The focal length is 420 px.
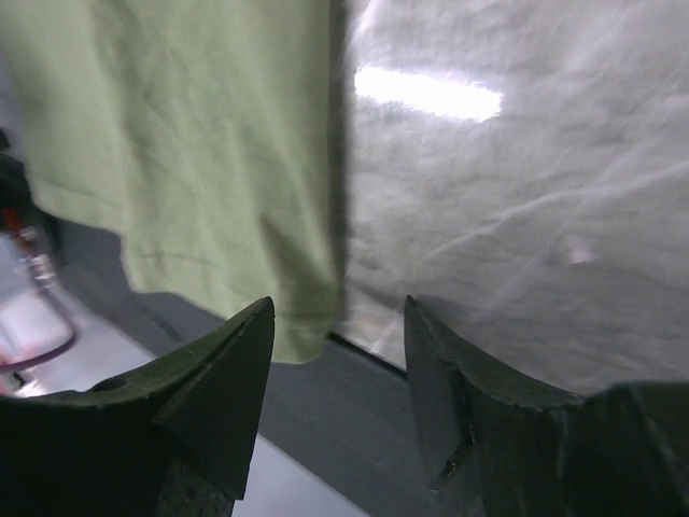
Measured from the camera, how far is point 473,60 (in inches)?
3.97

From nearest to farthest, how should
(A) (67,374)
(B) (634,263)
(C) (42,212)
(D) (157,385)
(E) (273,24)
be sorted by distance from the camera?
(D) (157,385)
(B) (634,263)
(E) (273,24)
(C) (42,212)
(A) (67,374)

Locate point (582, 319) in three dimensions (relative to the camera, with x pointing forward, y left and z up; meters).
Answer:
(0.114, -0.062, -0.017)

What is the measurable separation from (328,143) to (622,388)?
0.118 metres

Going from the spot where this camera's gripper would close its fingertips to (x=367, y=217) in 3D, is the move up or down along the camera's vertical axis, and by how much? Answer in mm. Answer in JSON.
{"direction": "up", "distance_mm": 32}

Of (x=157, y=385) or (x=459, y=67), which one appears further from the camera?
(x=459, y=67)

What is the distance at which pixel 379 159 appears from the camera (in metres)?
0.129

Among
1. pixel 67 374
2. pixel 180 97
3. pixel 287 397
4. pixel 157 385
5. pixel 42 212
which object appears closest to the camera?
pixel 157 385

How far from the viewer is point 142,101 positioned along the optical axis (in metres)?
0.181

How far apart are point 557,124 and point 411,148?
39 mm

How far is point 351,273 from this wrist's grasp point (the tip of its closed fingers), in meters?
0.017

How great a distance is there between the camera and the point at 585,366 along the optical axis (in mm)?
120

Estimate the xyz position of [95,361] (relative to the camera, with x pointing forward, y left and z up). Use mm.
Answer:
(432, 266, -108)

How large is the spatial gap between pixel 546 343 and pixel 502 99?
0.070m

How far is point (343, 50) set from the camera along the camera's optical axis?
12.0 centimetres

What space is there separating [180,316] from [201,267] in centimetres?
6.9

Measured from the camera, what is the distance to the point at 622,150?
0.091 metres

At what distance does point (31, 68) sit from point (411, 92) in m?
0.241

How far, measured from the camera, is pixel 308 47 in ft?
0.410

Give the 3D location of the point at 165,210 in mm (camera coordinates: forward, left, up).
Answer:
(204, 91, 22)

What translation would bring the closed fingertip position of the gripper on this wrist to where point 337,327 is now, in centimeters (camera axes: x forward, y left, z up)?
(3.1, 0.1, -1.2)

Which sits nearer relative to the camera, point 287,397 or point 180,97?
point 180,97

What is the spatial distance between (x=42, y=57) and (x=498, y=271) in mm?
258

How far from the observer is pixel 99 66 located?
6.79 inches

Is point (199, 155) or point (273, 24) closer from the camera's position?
point (273, 24)

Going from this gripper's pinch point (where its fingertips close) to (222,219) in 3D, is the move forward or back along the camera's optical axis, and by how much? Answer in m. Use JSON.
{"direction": "forward", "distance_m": 0.037}

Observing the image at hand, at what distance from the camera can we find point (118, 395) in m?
0.066
